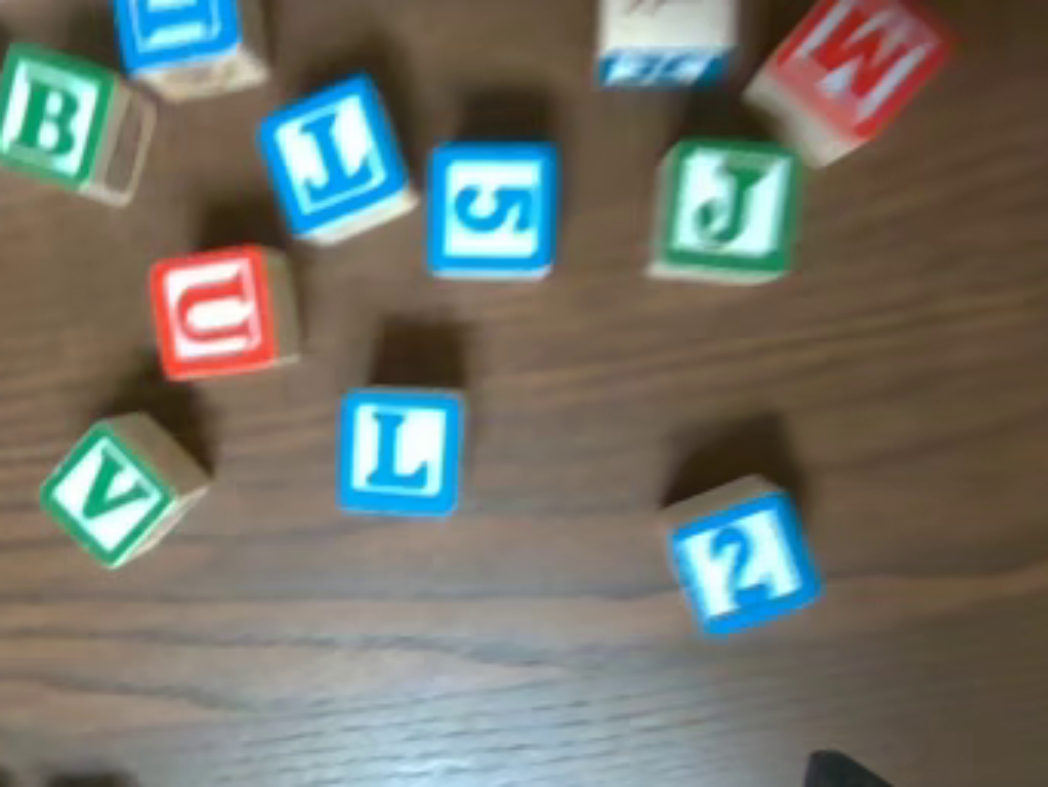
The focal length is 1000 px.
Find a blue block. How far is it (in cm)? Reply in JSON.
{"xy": [394, 422], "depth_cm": 25.6}
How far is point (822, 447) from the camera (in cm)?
27.3
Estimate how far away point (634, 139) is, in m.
0.267
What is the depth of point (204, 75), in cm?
26.1
